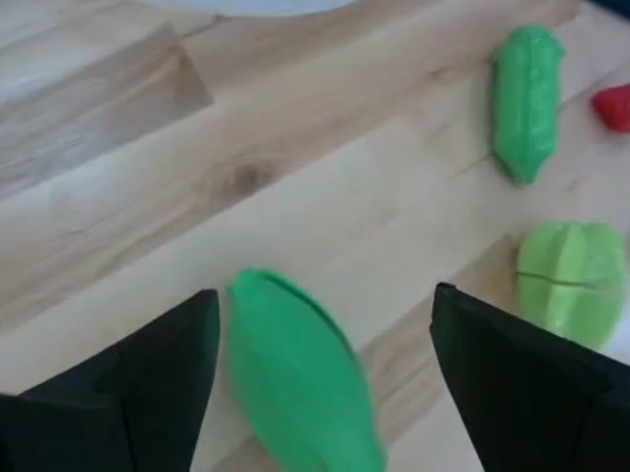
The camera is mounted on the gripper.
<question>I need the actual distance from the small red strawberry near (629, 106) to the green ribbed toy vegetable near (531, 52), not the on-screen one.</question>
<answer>8.7 cm</answer>
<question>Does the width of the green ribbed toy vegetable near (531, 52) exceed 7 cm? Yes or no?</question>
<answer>No</answer>
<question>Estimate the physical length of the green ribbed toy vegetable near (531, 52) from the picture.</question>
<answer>8.6 cm</answer>
